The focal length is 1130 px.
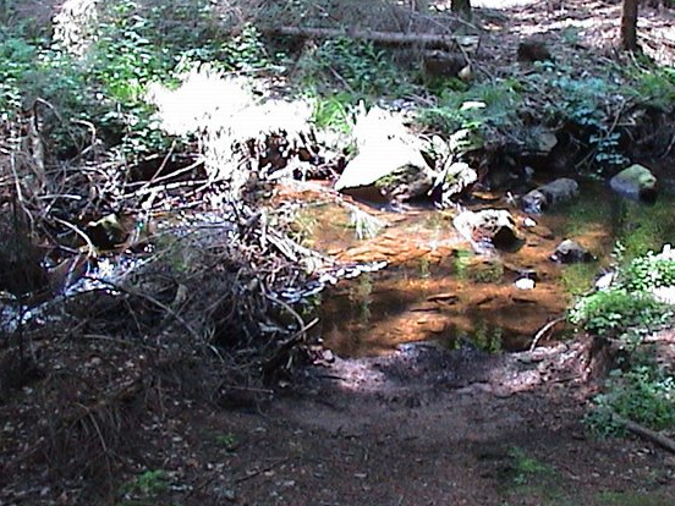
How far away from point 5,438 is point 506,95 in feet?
32.2

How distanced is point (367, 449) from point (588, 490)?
4.88 feet

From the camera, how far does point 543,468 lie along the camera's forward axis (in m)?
6.33

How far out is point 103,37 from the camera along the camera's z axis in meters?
14.1

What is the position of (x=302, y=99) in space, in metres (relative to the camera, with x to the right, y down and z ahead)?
(-0.43, -1.90, 13.96)

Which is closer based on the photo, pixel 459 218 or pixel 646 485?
pixel 646 485

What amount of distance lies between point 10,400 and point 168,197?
5.23 m

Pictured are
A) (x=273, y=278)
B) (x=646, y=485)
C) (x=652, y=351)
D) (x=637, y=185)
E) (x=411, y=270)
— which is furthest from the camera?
(x=637, y=185)

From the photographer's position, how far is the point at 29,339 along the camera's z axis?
7.00m

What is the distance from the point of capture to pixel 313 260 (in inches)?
408

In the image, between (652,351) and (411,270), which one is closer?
(652,351)

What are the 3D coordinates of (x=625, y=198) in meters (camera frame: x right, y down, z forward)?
(3.45, -0.65, 13.40)

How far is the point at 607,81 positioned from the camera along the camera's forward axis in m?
15.2

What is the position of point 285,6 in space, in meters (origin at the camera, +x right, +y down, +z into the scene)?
(-0.73, -3.45, 15.73)

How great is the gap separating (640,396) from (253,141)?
6997 mm

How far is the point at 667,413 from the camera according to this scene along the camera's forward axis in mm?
6740

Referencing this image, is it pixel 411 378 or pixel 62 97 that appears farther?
pixel 62 97

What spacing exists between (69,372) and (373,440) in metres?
1.89

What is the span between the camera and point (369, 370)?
8.60 meters

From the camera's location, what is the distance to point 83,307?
7.81 metres

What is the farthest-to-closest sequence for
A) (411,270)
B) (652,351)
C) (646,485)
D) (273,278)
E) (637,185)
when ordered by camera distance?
(637,185) → (411,270) → (273,278) → (652,351) → (646,485)

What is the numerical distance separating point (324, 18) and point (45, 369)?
32.4 feet

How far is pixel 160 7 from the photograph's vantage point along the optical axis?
15.0 metres
